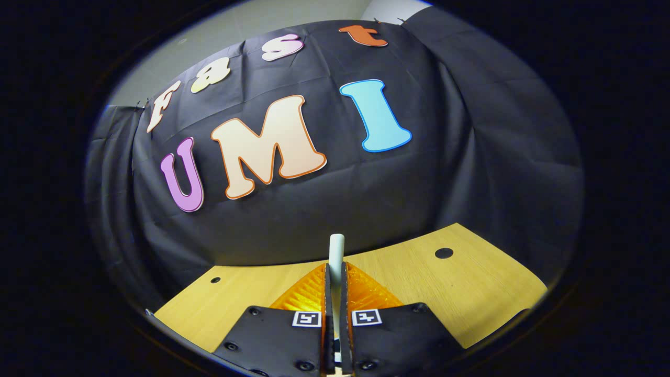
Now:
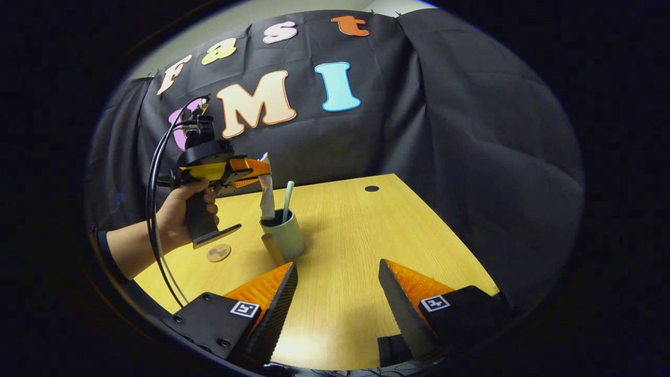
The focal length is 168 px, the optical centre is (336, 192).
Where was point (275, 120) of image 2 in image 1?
[297, 171]
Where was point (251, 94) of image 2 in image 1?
[257, 132]
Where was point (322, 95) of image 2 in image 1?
[359, 128]
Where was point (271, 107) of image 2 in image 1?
[289, 150]
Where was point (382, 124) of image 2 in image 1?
[439, 162]
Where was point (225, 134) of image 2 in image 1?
[229, 194]
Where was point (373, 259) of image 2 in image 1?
out of view
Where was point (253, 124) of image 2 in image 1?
[267, 179]
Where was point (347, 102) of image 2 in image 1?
[395, 136]
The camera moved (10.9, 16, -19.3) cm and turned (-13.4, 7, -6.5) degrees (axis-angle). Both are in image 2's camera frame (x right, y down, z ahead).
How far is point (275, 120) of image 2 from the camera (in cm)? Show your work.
Same point in image 1: (297, 171)
Lens distortion: too large to triangulate
Depth by eye ≈ 66.1 cm
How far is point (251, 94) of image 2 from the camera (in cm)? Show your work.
Same point in image 1: (257, 132)
Lens distortion: too large to triangulate
Depth by eye ≈ 57.9 cm
